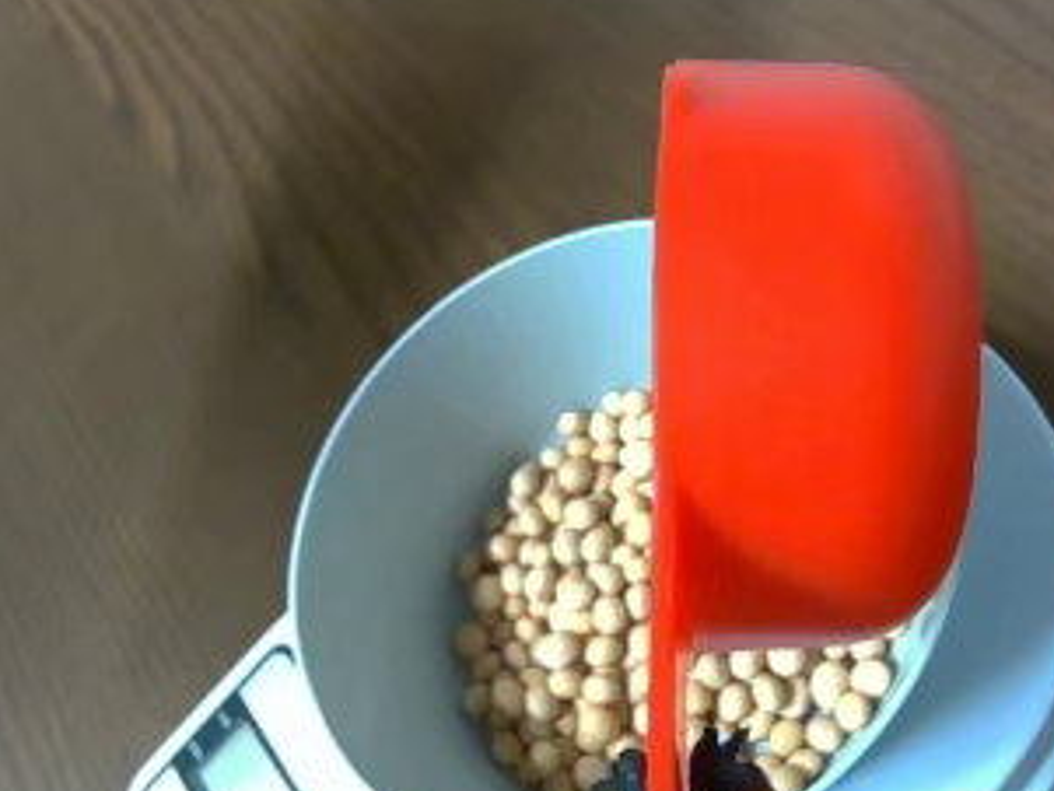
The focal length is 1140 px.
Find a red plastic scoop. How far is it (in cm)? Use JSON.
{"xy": [817, 313], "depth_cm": 9.6}
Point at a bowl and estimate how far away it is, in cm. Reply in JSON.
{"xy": [530, 341], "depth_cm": 23.3}
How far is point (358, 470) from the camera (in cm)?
21.8
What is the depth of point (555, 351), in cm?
23.6
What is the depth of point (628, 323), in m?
0.233
